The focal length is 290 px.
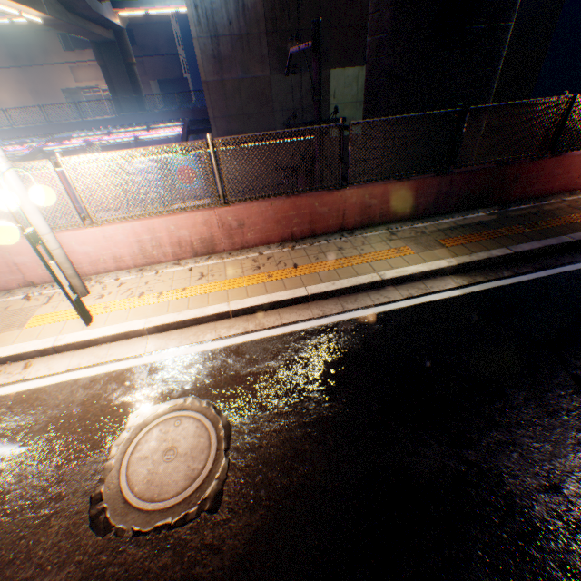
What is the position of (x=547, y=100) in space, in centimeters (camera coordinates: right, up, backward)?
(535, 395, -604)

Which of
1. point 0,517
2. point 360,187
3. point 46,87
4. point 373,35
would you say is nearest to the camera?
point 0,517

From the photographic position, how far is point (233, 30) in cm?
1265

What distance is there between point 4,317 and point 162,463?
4427mm

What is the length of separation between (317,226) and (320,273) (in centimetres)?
150

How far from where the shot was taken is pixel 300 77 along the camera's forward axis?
46.5 ft

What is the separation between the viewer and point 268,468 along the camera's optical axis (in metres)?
3.08

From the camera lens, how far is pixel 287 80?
1412 centimetres

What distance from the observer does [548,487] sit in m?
2.77

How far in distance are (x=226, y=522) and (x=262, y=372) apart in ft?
5.59

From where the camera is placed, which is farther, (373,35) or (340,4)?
(340,4)

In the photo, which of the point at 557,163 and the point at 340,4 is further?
the point at 340,4

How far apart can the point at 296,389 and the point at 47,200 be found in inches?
166

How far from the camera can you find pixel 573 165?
715 centimetres

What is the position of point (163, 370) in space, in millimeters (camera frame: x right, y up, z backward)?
(-1846, -1171, -4234)

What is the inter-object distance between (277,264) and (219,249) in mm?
1399

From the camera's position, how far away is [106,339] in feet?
15.3

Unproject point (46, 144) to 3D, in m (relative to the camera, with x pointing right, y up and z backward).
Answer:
(-12.86, 7.69, -15.33)

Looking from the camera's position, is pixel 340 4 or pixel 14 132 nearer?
pixel 340 4

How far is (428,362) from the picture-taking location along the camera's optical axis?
4000 mm

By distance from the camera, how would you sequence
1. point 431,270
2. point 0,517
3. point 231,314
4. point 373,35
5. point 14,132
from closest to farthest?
point 0,517 < point 231,314 < point 431,270 < point 373,35 < point 14,132

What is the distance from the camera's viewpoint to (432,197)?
678 cm

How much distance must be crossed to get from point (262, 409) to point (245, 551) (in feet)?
4.40
